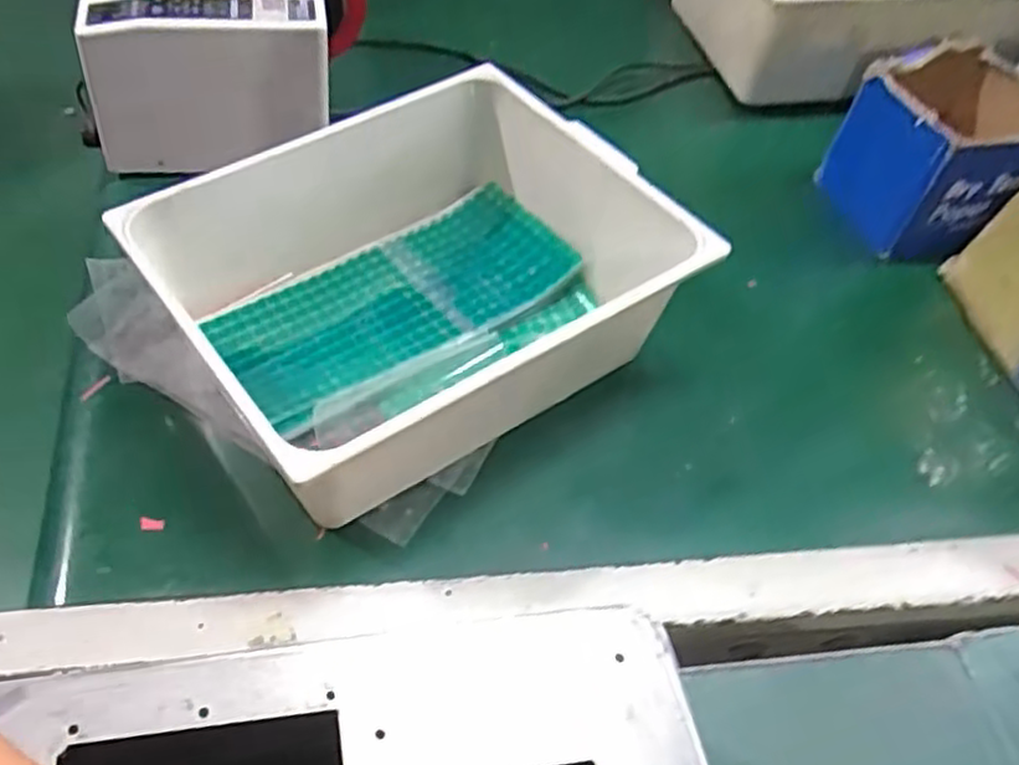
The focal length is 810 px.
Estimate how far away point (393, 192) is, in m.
0.569
